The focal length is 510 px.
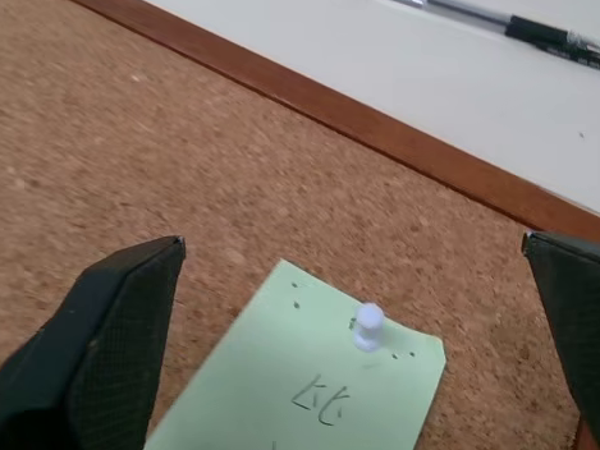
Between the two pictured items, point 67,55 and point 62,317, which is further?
point 67,55

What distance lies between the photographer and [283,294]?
0.134 m

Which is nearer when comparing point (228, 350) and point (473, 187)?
point (228, 350)

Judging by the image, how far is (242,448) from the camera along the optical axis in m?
0.110

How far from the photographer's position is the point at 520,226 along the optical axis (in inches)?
6.23

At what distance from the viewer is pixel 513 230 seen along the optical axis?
0.157m

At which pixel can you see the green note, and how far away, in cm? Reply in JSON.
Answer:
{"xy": [297, 422], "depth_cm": 11.4}

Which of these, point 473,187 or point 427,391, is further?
point 473,187

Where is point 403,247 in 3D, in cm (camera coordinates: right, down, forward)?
(3.0, 0.7, 14.8)

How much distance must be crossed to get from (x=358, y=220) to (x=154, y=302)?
81mm

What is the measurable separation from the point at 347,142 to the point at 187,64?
0.070 m

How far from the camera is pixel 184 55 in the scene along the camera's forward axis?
0.192 metres

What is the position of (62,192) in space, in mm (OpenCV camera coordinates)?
(-69, -9, 145)

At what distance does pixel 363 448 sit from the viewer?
0.113 metres

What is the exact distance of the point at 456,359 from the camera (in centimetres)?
12.8

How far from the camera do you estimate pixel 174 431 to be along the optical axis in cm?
11.0

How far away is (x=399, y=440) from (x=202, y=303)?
5.7 cm

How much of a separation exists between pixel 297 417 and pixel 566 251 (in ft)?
0.220
